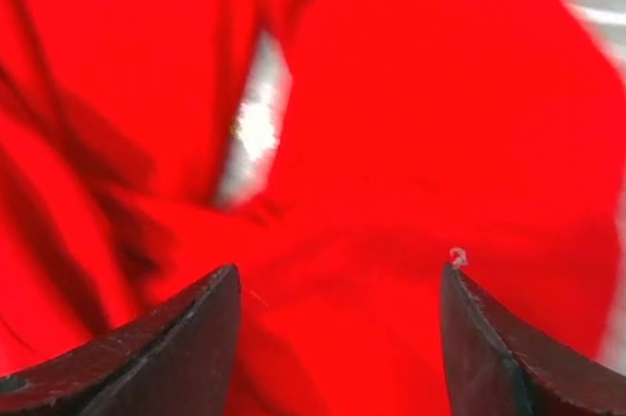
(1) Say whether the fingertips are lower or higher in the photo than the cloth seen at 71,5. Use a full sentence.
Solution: In the photo, the fingertips appear lower than the cloth seen at 71,5.
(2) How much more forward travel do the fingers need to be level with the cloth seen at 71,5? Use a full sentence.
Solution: Measured along the approach axis, the fingertips are short of the cloth seen at 71,5 by 135 mm.
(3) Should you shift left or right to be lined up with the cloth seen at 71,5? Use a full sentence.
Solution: With respect to the fingers, the cloth seen at 71,5 is located on the left.
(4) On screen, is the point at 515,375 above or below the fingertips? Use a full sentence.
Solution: In the image, the point at 515,375 is below the fingertips.
